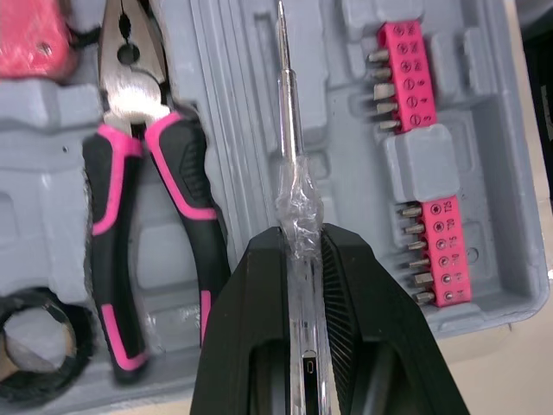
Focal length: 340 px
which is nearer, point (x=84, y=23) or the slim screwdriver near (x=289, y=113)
The slim screwdriver near (x=289, y=113) is in front.

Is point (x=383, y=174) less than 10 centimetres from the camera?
No.

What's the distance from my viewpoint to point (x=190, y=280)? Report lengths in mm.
It's roughly 146 millimetres from the lens.

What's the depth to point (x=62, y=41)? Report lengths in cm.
It's about 13.3 centimetres away.

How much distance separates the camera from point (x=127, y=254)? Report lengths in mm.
Depth: 143 millimetres.

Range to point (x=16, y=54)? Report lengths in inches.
About 5.1 inches.

